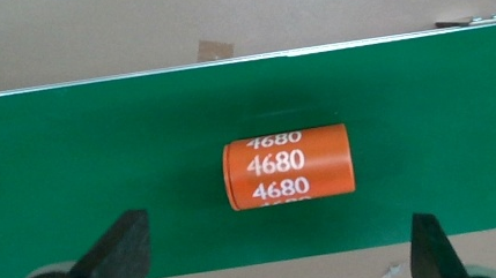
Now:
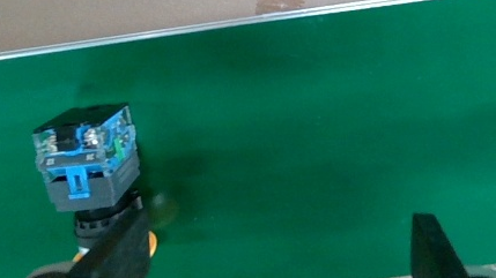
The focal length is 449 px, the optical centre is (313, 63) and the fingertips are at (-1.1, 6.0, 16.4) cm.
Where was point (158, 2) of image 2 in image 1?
[125, 55]
